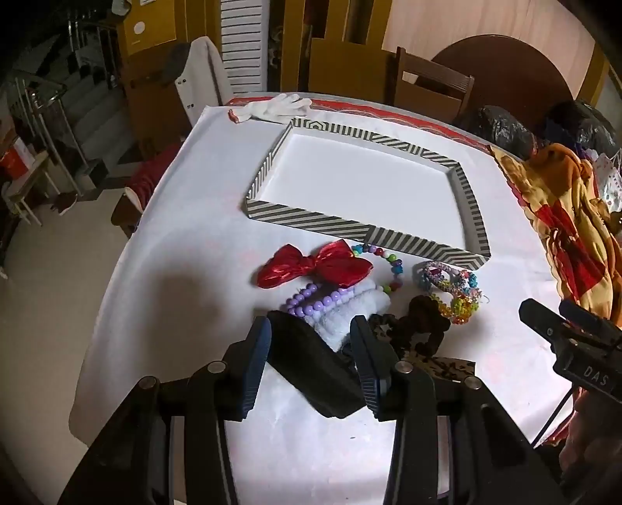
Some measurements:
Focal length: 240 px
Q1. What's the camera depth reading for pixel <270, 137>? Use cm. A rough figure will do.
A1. 39 centimeters.

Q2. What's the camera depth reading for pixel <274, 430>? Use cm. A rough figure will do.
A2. 18 centimeters.

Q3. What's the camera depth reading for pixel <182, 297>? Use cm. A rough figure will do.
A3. 23 centimeters.

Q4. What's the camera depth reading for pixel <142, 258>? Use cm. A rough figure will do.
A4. 25 centimeters.

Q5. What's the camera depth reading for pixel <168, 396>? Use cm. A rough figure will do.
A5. 6 centimeters.

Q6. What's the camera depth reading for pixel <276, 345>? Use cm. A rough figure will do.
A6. 18 centimeters.

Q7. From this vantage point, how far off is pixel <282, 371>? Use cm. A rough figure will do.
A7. 18 centimeters.

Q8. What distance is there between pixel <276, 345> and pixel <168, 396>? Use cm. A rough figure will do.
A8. 12 centimeters.

